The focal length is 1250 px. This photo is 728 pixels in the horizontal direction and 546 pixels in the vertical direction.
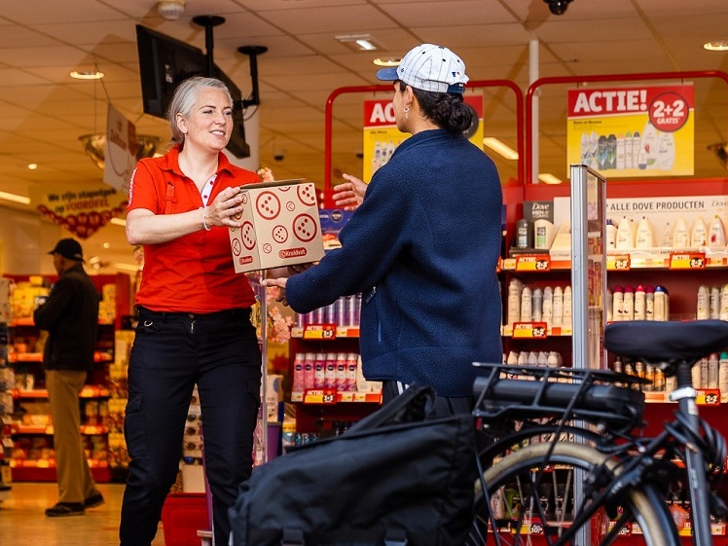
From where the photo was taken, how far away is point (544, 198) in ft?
23.5

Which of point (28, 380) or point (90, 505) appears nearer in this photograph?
point (90, 505)

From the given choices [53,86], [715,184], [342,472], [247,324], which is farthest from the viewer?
[53,86]

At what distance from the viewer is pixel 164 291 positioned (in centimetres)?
411

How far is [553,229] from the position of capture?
22.8 ft

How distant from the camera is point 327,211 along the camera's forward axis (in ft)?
23.1

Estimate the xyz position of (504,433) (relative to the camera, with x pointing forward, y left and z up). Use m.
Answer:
(3.19, -0.36, -0.41)

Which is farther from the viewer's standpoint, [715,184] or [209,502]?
[715,184]

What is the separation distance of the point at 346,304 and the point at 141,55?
88.5 inches

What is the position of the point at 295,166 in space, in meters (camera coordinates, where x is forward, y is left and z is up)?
(15.84, 0.87, 1.34)

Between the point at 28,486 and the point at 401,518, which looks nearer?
the point at 401,518

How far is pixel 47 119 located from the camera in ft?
40.0

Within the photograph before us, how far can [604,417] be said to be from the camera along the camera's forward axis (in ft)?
9.36

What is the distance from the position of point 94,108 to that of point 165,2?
12.4 ft

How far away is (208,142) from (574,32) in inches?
220

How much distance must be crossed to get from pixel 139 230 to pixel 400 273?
3.31ft

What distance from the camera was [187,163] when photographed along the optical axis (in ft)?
13.9

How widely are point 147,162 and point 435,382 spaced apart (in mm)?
1421

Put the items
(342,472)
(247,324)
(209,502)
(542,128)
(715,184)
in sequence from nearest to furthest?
1. (342,472)
2. (247,324)
3. (209,502)
4. (715,184)
5. (542,128)

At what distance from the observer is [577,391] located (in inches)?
113

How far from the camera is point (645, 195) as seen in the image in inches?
280

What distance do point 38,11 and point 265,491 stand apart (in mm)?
6215

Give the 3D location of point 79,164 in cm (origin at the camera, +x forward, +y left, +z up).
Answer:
(1530, 349, 132)
